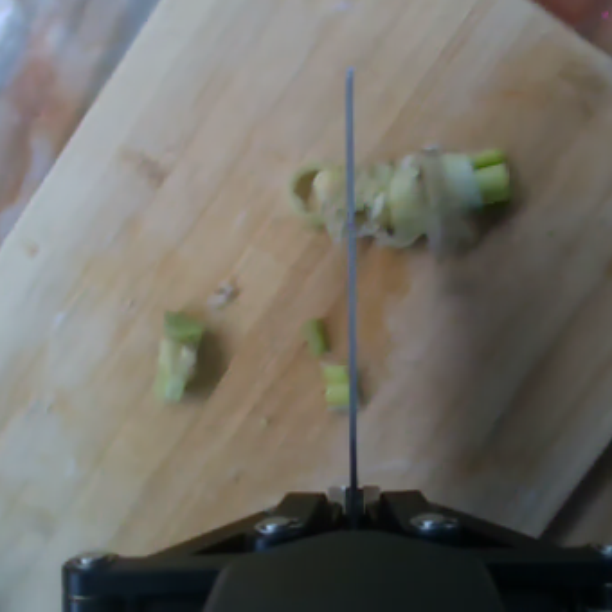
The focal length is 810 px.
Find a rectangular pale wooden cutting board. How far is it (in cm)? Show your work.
Location: (36, 467)
Edges: (42, 188), (548, 519)
Span in the image = sqrt((548 - 42)**2 + (519 - 188)**2) = 605 px
Physical span ~ 23.4 cm
Depth = focal length * physical span / span in the image = 810 * 23.4 / 605 = 31.3 cm
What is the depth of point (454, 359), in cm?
31.3
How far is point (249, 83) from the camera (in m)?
0.305
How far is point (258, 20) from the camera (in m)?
0.303
